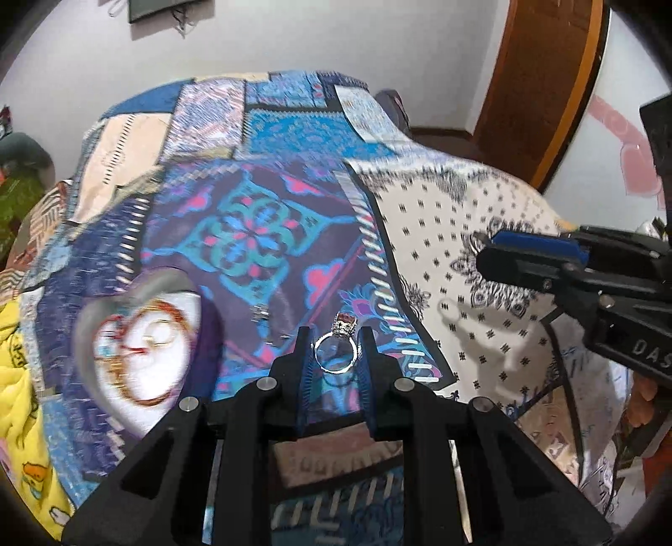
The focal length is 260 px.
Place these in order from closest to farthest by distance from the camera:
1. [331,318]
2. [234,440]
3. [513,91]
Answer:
[234,440]
[331,318]
[513,91]

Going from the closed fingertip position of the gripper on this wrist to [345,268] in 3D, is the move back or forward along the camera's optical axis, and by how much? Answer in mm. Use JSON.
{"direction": "forward", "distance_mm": 54}

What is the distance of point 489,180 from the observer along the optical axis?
0.836ft

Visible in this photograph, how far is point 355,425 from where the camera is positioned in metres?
0.124

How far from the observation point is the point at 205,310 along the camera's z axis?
0.125m

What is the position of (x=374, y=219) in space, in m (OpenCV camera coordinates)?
(0.030, -0.041, 0.206)

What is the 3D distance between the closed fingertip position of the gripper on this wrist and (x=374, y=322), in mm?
47

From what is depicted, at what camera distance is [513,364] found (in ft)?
0.483

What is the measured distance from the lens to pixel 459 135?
1.778 meters

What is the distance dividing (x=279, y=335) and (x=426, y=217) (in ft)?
0.541

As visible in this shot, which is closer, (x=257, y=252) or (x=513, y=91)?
(x=257, y=252)

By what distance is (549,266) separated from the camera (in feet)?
0.232

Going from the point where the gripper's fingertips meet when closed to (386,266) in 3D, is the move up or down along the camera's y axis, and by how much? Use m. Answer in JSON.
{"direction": "up", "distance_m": 0.038}

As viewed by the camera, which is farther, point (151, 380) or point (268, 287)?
point (268, 287)

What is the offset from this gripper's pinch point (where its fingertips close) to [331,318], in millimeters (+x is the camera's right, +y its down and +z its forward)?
(-4, -4, 35)

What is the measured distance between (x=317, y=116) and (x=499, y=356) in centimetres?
54.7

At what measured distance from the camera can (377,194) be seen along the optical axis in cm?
22.2

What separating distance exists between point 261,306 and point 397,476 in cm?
13.2

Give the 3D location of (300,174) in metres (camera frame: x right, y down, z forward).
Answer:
(-0.034, -0.089, 0.228)

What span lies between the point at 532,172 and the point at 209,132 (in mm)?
1841

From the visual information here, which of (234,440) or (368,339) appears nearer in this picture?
(234,440)

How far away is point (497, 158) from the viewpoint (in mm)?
1547

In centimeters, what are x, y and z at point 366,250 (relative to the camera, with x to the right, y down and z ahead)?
(2.2, -1.5, 19.4)

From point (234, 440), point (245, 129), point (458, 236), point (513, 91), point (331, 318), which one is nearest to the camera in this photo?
point (234, 440)

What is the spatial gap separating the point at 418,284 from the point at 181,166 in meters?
0.268

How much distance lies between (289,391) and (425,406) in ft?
0.141

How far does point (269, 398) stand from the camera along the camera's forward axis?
7.1 centimetres
